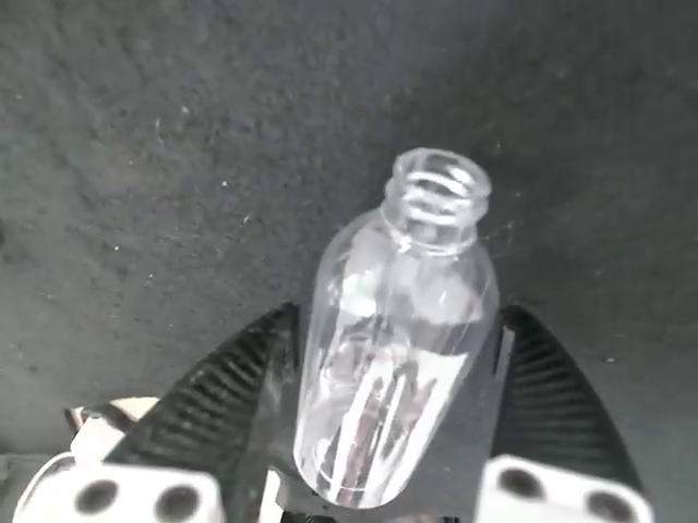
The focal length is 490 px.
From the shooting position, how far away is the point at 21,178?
148mm

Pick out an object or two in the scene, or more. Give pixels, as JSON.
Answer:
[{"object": "capless bottle", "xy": [398, 372]}, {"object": "uncapped bottle", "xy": [398, 349]}]

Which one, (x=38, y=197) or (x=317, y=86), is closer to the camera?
(x=317, y=86)

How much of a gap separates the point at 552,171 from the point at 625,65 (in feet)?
0.085

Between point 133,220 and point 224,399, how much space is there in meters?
0.077

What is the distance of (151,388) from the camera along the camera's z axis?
21.5 centimetres

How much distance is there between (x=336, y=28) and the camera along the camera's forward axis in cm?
10.4

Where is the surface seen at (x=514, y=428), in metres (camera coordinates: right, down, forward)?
(0.030, 0.031, 0.088)

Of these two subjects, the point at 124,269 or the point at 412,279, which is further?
the point at 124,269

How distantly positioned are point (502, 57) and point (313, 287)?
84 mm

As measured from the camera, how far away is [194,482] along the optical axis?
0.078 m

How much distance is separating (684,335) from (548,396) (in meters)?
0.070

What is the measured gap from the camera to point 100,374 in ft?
0.705

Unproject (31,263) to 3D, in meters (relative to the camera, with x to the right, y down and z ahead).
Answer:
(-0.109, 0.003, 0.173)

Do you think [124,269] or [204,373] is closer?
[204,373]

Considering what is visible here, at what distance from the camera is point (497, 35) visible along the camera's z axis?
0.099 metres

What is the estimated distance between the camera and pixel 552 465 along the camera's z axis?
0.080 meters

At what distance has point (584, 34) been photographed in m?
0.096
